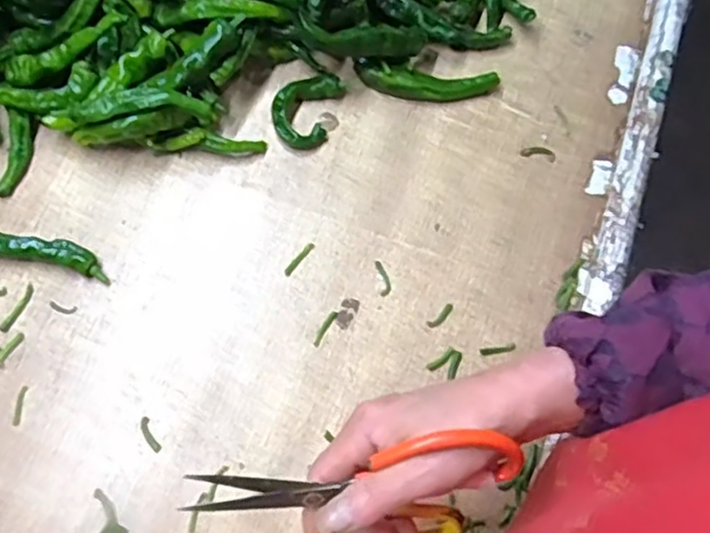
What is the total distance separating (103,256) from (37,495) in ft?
0.631

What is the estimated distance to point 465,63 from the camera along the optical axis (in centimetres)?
63.2

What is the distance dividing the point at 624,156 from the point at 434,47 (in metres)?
0.192

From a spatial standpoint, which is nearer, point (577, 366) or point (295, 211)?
point (577, 366)

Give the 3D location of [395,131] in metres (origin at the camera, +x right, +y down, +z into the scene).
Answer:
(0.036, -0.120, 0.604)

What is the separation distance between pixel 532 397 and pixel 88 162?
1.407ft

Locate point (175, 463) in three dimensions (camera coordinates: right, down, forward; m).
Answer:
(-0.135, 0.149, 0.502)

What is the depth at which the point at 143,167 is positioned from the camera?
0.584 metres

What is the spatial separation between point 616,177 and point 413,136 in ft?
0.566

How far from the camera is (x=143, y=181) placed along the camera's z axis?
57.9cm

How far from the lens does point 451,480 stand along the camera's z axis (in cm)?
34.5

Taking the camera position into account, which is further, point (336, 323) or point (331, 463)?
point (336, 323)

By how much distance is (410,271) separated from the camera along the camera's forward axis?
56.3cm

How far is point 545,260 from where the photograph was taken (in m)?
0.573

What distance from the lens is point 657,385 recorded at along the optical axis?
14.05 inches

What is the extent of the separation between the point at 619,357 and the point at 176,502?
0.328 m

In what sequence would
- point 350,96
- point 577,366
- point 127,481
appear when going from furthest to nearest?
point 350,96 > point 127,481 > point 577,366

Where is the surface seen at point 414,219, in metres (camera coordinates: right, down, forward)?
(0.050, -0.040, 0.577)

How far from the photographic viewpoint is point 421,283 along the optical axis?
561 mm

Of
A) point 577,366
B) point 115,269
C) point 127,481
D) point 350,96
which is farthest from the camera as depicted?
point 350,96

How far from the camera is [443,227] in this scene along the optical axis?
0.578 metres

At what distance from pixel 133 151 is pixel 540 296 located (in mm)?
372

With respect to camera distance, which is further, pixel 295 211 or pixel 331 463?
pixel 295 211
